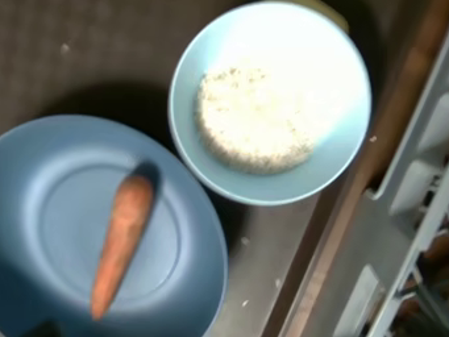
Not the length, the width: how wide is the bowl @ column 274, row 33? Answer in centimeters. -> 12.2 centimeters.
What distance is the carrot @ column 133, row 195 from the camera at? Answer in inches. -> 12.0 inches.
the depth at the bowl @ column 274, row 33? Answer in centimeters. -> 26.3 centimeters.
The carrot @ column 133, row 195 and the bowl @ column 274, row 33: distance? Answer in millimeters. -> 144 millimeters.
